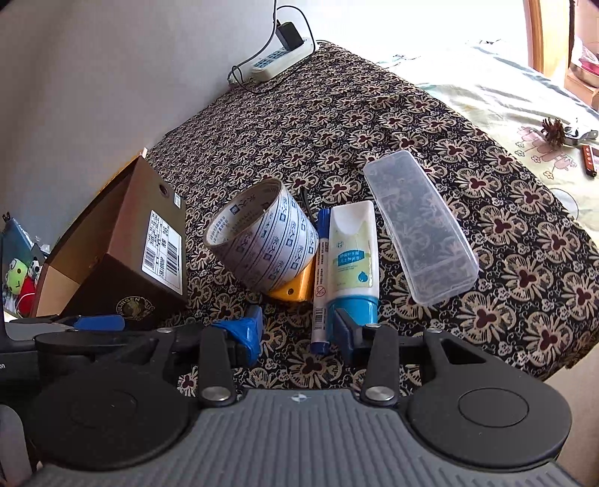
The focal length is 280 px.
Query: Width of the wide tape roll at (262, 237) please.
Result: Looks like 7.5cm.
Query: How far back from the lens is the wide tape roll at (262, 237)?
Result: About 20.2cm.
